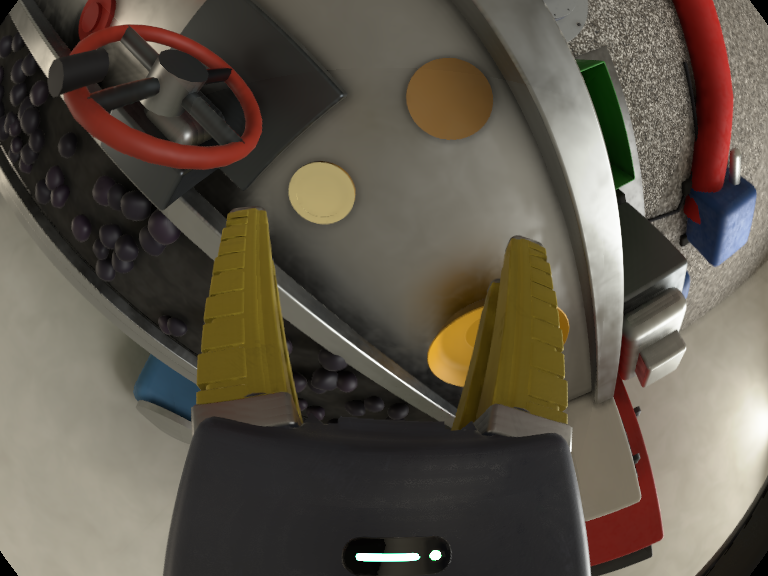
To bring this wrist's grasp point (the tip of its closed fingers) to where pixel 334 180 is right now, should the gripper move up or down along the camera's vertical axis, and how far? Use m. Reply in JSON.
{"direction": "up", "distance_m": 0.117}

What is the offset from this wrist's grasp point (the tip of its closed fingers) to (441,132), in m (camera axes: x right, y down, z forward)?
(0.065, -0.161, 0.141)

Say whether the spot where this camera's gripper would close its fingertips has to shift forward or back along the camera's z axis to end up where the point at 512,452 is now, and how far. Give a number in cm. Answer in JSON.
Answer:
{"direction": "back", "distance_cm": 9.7}

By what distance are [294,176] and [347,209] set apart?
0.084 meters

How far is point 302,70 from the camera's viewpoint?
22.1 cm

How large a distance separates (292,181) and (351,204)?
0.277 feet

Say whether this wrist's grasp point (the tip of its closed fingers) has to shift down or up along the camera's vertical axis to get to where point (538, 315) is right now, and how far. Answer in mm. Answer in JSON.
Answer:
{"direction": "down", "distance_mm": 29}

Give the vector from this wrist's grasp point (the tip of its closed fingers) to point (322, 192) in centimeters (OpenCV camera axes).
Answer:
(-8.2, -10.6, 20.0)

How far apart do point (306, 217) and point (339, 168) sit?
3.42 inches

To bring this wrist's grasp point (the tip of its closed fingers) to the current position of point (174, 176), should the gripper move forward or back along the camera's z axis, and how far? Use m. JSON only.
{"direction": "forward", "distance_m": 0.045}

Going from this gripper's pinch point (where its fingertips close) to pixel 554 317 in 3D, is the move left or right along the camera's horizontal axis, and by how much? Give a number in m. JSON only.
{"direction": "right", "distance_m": 0.060}

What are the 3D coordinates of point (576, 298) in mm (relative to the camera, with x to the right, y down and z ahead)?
(376, 21, 459)

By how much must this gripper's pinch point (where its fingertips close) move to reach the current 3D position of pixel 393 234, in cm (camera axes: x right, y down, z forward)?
(1.2, -5.7, 24.6)

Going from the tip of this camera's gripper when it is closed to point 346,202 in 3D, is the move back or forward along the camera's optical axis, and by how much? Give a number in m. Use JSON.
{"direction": "forward", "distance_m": 0.209}

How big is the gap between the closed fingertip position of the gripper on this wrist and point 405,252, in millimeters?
270

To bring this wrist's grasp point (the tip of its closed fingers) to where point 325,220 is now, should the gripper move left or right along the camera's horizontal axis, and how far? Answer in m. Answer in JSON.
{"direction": "left", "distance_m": 0.082}

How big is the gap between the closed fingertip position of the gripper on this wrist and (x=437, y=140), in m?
0.227

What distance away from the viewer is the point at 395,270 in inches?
17.15

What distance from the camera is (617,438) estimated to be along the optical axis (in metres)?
0.576

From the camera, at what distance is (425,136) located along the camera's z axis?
11.65 inches
